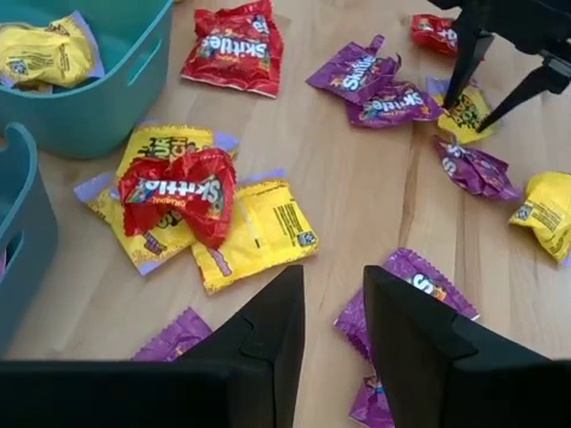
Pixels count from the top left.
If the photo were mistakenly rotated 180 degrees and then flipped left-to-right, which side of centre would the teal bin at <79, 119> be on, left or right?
left
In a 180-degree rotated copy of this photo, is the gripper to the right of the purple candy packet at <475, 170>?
yes
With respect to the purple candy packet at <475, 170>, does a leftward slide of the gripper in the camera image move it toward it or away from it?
away from it
